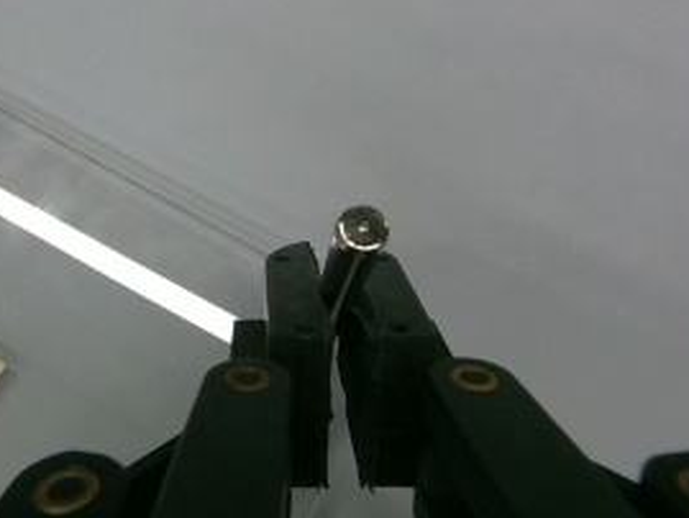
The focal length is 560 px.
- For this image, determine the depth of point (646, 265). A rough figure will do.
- 14 centimetres.
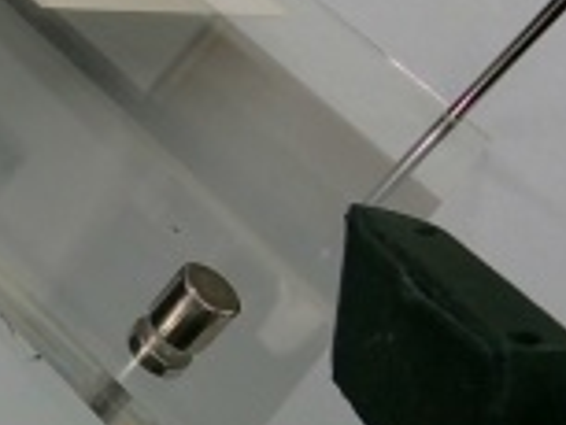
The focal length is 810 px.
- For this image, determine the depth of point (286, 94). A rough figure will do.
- 27 centimetres.
